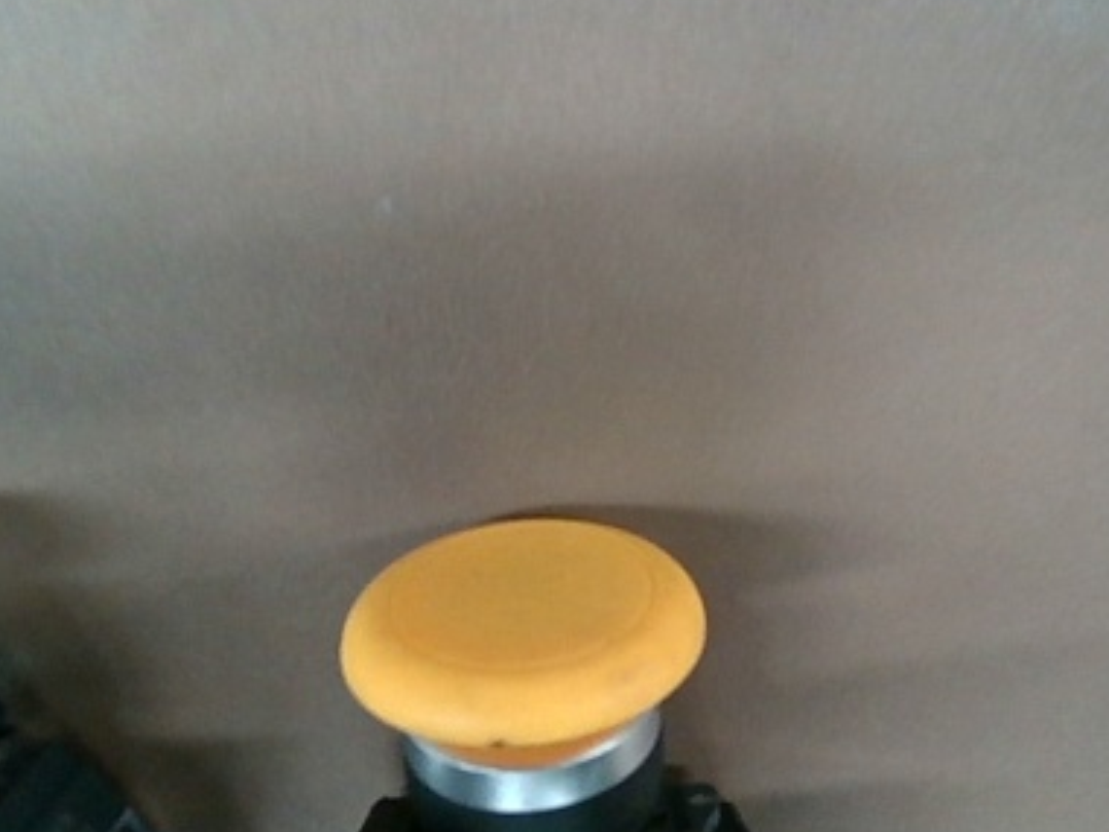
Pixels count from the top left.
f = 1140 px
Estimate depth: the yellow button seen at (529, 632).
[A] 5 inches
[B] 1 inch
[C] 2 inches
A
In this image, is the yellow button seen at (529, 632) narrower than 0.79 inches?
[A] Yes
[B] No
B
